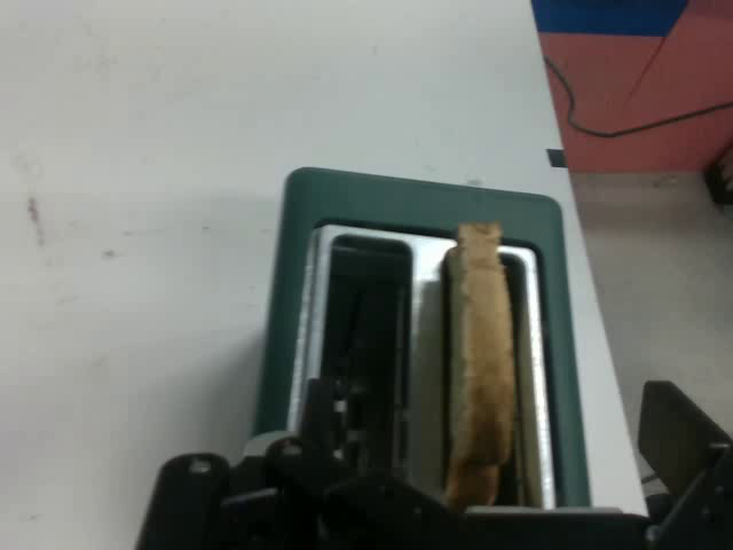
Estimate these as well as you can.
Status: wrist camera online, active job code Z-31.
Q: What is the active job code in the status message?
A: The active job code is Z-31.
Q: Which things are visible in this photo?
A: A green toaster, a slice of bread, a white table, a dark cable and parts of a black gripper are visible.
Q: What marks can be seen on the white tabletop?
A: The white tabletop has a few small dark and reddish-brown smudges on it.
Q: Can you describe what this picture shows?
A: A black gripper is over a green toaster on a white table, with a slice of bread standing in one of the toaster's two slots.
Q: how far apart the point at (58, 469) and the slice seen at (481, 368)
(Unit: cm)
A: 28.2 centimeters
